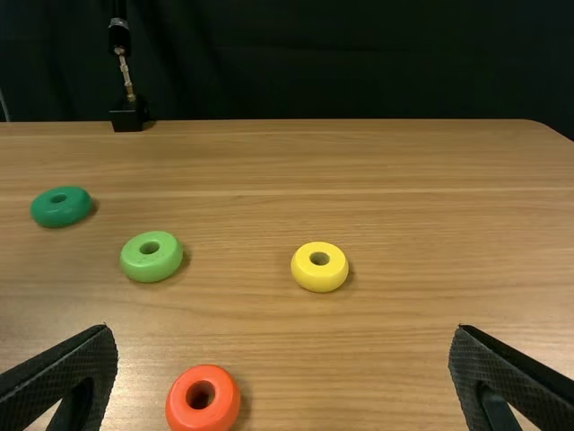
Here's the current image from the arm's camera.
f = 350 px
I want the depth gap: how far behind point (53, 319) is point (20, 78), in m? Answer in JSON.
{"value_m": 0.399}
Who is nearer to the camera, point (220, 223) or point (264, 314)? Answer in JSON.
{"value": "point (264, 314)"}
